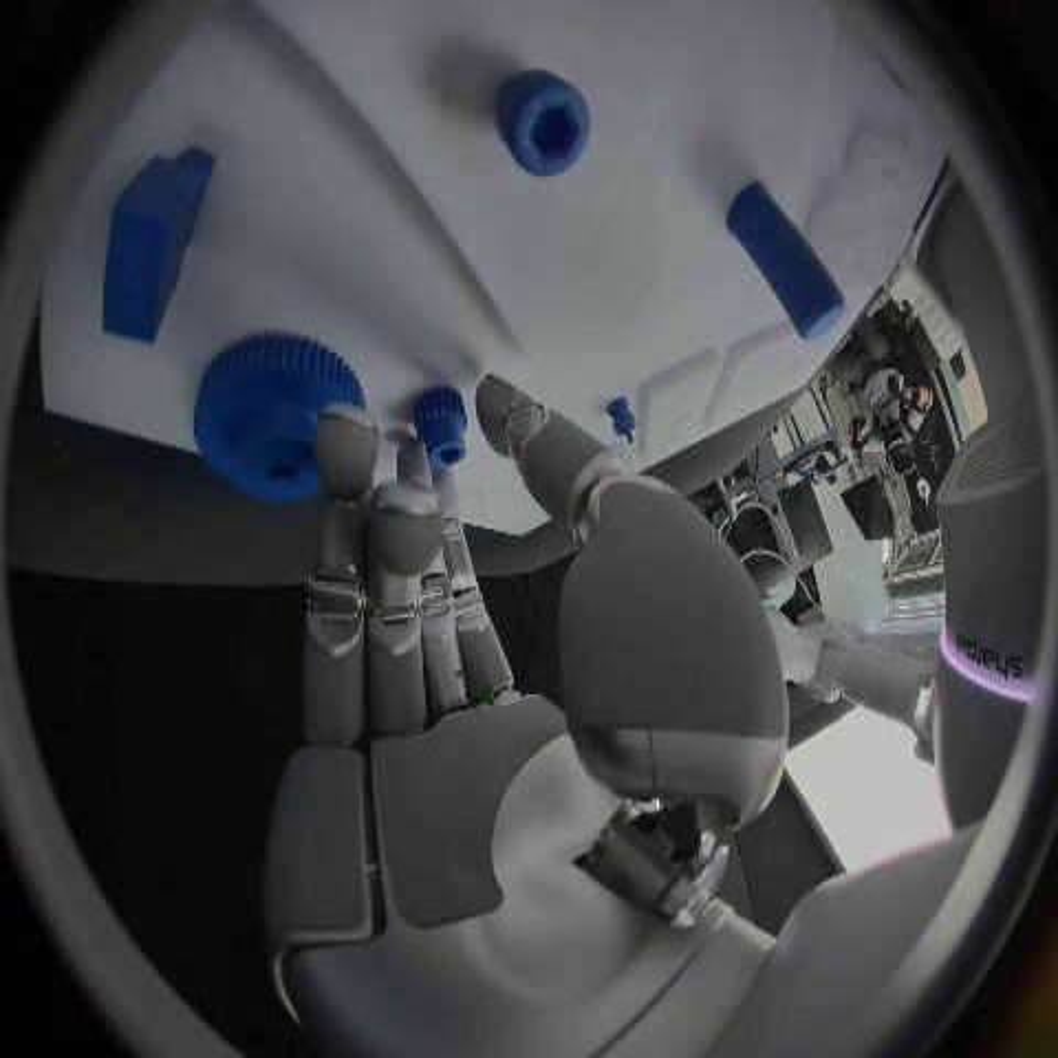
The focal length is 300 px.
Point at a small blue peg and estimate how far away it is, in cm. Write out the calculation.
Pixel: (441, 422)
Endpoints: (420, 436), (465, 418)
Apparent size = sqrt((465 - 420)**2 + (436 - 418)**2) = 48 px
Actual size ~ 1.8 cm
Distance from the camera = focal length * actual size / apparent size = 300 * 1.8 / 48 = 11.2 cm
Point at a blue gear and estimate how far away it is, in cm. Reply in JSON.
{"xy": [276, 411], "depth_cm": 6.6}
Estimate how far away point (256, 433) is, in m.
0.065
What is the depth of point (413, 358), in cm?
9.4
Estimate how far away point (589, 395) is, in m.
0.151
